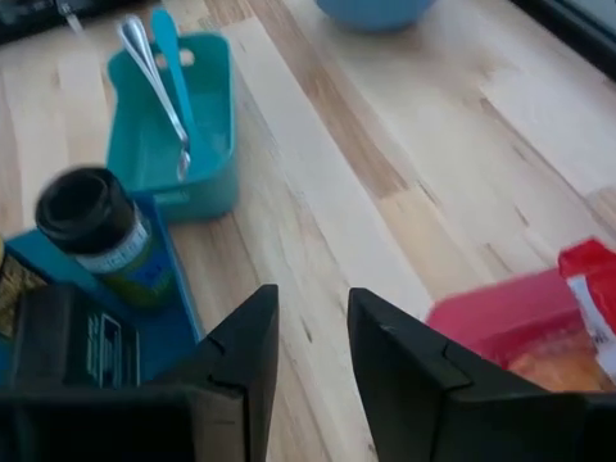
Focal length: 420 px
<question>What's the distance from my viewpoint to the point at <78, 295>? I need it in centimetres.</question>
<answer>Somewhere near 20.1 cm.</answer>
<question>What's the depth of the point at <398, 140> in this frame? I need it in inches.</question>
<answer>Estimated at 13.4 in.</answer>
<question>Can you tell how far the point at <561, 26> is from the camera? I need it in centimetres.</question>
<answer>About 38.4 cm.</answer>
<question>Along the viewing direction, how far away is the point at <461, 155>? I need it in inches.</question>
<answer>That's 13.0 in.</answer>
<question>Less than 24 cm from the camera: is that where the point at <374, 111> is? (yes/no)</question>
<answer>no</answer>
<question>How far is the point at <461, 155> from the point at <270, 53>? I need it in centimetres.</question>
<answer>Just about 21.0 cm.</answer>
